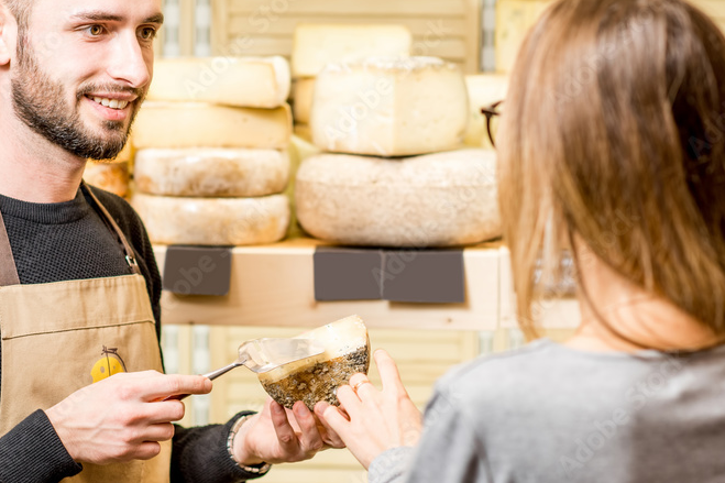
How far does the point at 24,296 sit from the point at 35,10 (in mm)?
347

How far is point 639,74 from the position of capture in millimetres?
704

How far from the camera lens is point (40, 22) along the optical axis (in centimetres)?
117

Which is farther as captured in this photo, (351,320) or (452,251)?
(452,251)

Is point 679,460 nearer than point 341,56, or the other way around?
point 679,460

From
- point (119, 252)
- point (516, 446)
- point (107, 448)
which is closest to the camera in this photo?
point (516, 446)

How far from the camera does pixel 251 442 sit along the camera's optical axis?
1344 millimetres

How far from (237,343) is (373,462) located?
6.38 feet

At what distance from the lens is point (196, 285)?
1.71 m

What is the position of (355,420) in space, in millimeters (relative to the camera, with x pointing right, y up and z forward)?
(-7, -175, 949)

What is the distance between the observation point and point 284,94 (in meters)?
1.80

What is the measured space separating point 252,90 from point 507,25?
0.56 metres

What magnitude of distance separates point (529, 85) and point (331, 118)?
42.0 inches

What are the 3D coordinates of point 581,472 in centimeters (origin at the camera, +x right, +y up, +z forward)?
(15, -16, 68)

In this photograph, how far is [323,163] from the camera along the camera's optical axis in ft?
5.81

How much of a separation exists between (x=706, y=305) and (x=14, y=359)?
767 mm

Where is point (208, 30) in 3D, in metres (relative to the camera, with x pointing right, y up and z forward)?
(-0.42, 0.58, 2.66)

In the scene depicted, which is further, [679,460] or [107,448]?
[107,448]

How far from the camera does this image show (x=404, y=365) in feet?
9.13

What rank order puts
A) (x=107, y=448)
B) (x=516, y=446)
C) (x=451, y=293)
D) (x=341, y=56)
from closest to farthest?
(x=516, y=446) → (x=107, y=448) → (x=451, y=293) → (x=341, y=56)

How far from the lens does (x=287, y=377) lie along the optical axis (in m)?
1.15

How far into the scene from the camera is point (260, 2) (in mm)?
2618

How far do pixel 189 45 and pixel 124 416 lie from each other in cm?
177
